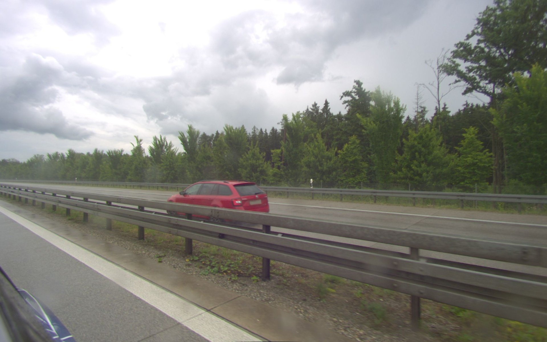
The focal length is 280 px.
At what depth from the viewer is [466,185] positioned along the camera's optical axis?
15.9 meters

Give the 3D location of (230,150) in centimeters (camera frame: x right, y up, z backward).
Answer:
(-395, 189, -2887)

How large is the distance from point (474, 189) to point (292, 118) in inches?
526

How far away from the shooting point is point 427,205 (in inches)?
538

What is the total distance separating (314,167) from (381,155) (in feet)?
16.1

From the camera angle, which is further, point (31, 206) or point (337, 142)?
point (337, 142)

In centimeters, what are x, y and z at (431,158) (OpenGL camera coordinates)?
(937, 64, -1641)

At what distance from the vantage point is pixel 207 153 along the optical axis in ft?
102

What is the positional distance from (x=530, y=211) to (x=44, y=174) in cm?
9097

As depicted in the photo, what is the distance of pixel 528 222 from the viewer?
8.88 m

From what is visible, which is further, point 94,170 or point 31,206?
point 94,170

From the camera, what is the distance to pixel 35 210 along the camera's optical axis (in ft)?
40.6

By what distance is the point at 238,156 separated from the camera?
27.8m

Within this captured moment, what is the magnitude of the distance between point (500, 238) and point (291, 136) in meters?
21.1

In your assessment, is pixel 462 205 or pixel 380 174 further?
pixel 380 174

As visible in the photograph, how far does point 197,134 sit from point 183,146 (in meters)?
2.05

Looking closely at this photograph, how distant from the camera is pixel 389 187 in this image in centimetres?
1853

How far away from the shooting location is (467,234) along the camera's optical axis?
2.45m

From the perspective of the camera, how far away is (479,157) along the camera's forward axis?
15.3m

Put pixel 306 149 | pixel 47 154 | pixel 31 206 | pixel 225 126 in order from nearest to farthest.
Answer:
1. pixel 31 206
2. pixel 306 149
3. pixel 225 126
4. pixel 47 154

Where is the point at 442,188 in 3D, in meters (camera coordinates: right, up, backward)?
(9.86, -1.02, -16.23)

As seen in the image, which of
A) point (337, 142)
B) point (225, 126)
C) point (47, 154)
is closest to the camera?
point (225, 126)

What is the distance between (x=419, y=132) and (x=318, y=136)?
273 inches
